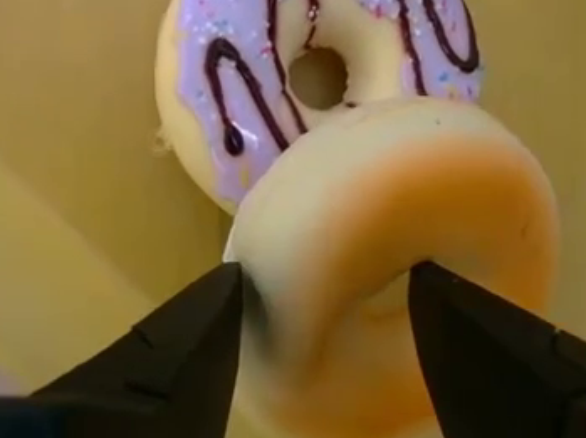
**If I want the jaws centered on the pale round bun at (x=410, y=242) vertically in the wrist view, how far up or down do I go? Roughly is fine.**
0.01m up

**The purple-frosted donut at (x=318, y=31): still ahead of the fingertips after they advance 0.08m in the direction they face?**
no

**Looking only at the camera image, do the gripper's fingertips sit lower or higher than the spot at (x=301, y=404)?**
higher

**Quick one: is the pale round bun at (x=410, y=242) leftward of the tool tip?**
no

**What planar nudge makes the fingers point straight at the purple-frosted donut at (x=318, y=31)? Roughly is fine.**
0.00m to the left, then 0.05m up

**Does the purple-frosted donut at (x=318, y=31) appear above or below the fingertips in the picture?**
above

